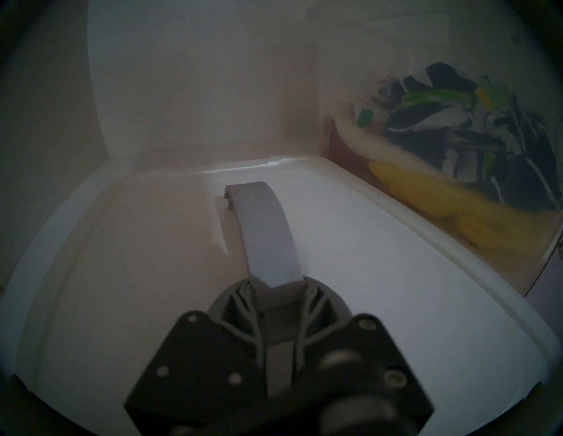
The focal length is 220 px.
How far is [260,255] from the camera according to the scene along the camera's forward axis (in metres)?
0.105

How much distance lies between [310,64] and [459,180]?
442 mm

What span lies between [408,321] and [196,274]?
12.6cm

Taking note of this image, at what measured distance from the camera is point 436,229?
0.548 feet

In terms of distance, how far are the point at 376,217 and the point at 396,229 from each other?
22 mm

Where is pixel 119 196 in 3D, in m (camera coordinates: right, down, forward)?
(-0.188, -0.024, 0.230)

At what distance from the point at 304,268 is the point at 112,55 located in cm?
51.0

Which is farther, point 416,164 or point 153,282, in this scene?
point 416,164

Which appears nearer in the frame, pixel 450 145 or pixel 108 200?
pixel 450 145

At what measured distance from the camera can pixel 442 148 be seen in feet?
0.554

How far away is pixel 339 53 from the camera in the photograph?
0.858 ft

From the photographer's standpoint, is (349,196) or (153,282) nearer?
(153,282)

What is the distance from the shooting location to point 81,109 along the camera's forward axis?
0.297 m

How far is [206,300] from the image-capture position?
11.7cm

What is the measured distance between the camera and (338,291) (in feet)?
0.399

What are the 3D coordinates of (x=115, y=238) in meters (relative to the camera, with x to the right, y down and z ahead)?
(-0.140, 0.019, 0.166)

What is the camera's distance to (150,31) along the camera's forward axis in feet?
1.054

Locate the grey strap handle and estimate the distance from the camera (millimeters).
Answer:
(267, 237), 111 millimeters
